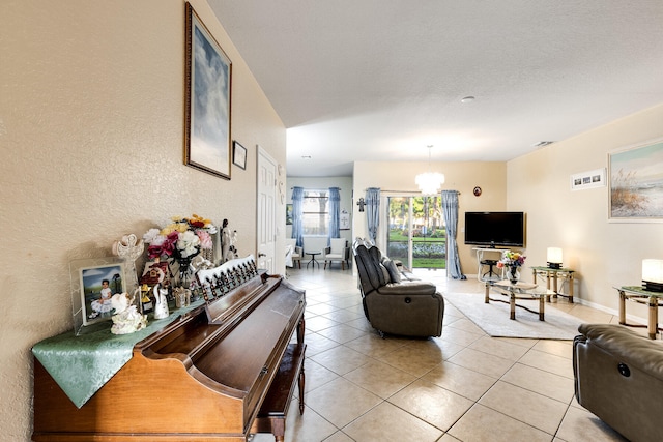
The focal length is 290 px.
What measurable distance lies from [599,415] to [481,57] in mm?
2761

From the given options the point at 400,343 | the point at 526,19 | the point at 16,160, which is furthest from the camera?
the point at 400,343

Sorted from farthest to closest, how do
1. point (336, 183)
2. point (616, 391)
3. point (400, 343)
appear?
1. point (336, 183)
2. point (400, 343)
3. point (616, 391)

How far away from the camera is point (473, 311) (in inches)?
167

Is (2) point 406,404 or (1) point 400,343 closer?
(2) point 406,404

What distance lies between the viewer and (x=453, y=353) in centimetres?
291

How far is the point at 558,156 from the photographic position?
5.23 metres

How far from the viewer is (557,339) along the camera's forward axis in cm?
325

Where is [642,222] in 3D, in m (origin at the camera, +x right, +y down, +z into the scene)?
(4.00, 0.01, 3.72)

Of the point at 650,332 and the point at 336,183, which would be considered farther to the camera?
the point at 336,183

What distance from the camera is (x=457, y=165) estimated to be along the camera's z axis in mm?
6934

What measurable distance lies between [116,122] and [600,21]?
308 centimetres

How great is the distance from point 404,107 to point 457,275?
4.53 metres

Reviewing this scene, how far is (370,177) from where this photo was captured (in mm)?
6945

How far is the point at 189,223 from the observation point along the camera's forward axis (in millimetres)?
1467

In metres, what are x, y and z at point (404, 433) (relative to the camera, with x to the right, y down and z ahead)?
(0.45, 1.31, 1.78)

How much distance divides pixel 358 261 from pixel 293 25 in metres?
2.47

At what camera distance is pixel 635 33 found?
7.15 ft

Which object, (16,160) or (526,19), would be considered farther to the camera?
(526,19)

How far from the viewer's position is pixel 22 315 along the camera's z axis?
0.87m

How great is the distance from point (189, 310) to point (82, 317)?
0.36 meters

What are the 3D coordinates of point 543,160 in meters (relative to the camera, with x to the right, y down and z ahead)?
(4.14, -1.17, 5.65)

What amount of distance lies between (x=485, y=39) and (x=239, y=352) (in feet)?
9.02
